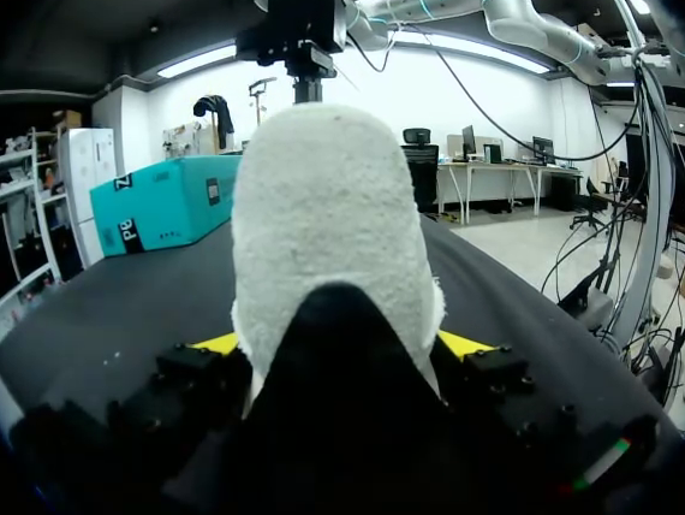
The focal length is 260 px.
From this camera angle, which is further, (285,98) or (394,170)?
(285,98)

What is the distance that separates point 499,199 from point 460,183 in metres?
0.815

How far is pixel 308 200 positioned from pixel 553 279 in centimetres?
203.7

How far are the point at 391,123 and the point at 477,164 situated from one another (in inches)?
47.58

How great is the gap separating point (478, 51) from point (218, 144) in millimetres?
3645

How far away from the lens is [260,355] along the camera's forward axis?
0.070 m

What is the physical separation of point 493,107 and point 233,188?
384.9 centimetres

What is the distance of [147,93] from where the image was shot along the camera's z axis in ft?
7.839

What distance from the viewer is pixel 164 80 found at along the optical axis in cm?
229.8

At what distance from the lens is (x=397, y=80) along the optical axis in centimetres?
264.4

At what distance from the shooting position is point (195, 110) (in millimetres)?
2009

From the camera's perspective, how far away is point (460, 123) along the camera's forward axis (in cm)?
287.8

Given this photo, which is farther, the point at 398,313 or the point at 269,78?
the point at 269,78

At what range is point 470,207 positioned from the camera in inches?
128.78

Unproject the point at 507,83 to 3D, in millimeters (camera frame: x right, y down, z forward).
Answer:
(2560, -2616, 2561)

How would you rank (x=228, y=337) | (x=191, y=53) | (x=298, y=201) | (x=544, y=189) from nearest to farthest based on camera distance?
(x=298, y=201)
(x=228, y=337)
(x=191, y=53)
(x=544, y=189)

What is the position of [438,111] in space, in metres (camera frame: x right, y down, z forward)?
(1.294, -1.942, 2.817)

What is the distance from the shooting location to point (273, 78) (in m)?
2.003

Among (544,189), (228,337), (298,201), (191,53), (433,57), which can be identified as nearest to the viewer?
(298,201)

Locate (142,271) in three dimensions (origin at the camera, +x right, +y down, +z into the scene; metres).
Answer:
(-0.302, 0.025, 0.295)

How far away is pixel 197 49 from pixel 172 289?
3476mm

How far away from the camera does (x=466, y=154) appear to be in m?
2.770

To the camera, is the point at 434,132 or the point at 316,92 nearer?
the point at 316,92
